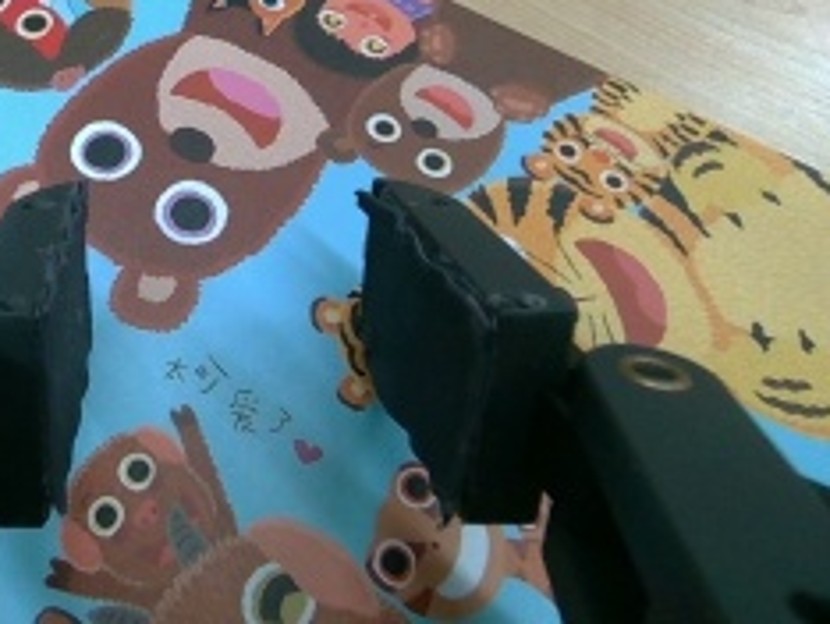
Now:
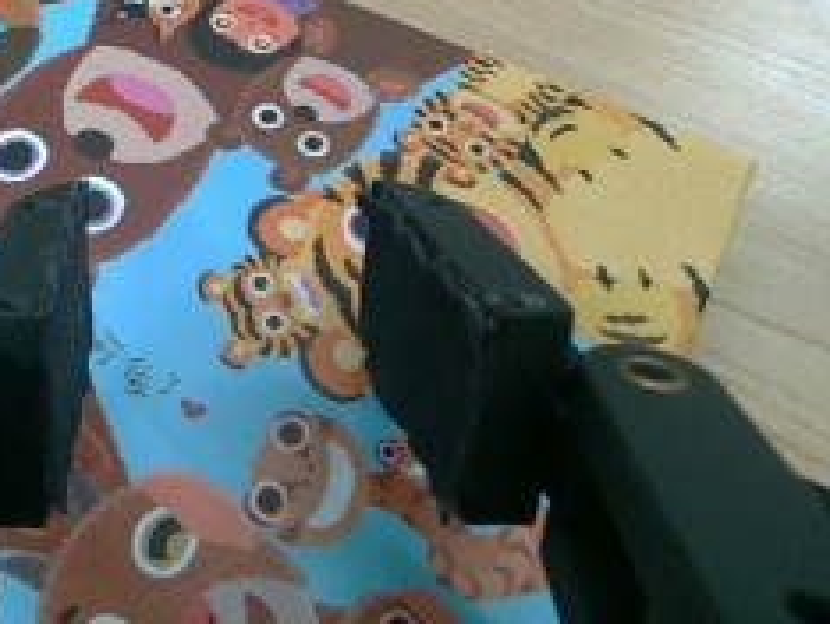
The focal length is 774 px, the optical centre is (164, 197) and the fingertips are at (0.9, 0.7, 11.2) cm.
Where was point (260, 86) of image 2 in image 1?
[374, 94]
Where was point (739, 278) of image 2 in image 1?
out of view
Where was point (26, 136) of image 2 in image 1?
[117, 130]
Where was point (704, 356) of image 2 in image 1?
out of view
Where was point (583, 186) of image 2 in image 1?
[733, 231]
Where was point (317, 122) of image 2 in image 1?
[437, 138]
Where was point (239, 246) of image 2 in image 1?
[356, 271]
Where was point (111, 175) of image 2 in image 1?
[212, 181]
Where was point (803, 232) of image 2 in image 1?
out of view
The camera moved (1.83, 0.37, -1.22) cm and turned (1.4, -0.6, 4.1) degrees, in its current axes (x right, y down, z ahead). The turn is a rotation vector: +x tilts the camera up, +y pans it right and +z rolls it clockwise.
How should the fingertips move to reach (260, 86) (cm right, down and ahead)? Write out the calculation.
In image 1: (374, 94)
Lens distortion: small
With the camera's turn undone = (374, 94) rotated by (-1.4, 0.6, -4.1) degrees = (375, 98)
Parallax in x = 375 - 260 = 115 px
Pixels from centre = 375 - 164 = 211 px
Depth = (focal length * move right - pixels from centre * move ahead) / parallax = (774 * 1.83 - 211 * (-1.22)) / 115 = (1416.42 - (-257.42)) / 115 = 1673.84 / 115 = 14.6 cm
Right of the camera = (x - centre x) * depth / focal length = (260 - 164) * 14.6 / 774 = 1.8 cm
Down from the camera = (y - centre y) * depth / focal length = (86 - 197) * 14.6 / 774 = -2.1 cm
Offset = (right, down, depth) - fingertips = (1.8, -2.1, 14.6) - (0.9, 0.7, 11.2) = (0.9, -2.8, 3.4) cm
If I closed now, would that point be between the fingertips? no
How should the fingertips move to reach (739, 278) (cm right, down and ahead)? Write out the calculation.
In image 1: out of view, so can't triangulate
Depth: about 13.8 cm
Right of the camera: about 10.4 cm
Down from the camera: about 1.5 cm
Offset = (right, down, depth) - fingertips = (10.4, 1.5, 13.8) - (0.9, 0.7, 11.2) = (9.5, 0.8, 2.6) cm
If I closed now, would that point be between the fingertips? no
